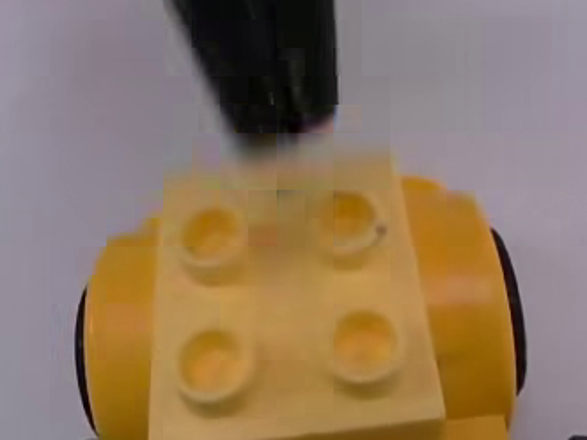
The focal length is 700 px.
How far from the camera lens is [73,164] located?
15.1cm

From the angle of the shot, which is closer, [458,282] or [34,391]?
[458,282]

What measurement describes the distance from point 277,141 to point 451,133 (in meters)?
0.084

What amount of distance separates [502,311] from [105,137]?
0.326 ft

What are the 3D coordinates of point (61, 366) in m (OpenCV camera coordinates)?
(-0.041, 0.026, 0.124)

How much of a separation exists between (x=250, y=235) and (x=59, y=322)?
2.37 inches

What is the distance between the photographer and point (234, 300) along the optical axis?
0.082m

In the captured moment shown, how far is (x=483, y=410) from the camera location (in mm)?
88

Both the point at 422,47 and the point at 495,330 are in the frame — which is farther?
the point at 422,47

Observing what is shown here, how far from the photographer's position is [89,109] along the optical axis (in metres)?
0.160

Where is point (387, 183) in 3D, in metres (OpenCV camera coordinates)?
(0.012, -0.005, 0.087)

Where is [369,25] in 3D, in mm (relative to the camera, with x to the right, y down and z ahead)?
(18, -46, 165)

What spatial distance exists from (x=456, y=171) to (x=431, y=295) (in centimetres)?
5.5

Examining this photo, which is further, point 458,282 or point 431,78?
point 431,78

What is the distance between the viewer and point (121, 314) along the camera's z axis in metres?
0.090

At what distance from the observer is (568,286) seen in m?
0.120

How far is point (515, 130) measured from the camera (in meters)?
0.142

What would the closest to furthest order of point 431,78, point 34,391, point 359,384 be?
1. point 359,384
2. point 34,391
3. point 431,78

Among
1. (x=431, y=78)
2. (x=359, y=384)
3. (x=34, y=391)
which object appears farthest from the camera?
(x=431, y=78)

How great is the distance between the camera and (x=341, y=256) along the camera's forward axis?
0.081m

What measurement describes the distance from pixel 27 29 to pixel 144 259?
11.0cm

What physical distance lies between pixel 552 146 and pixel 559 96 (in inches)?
0.56

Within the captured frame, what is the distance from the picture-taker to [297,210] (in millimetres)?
86
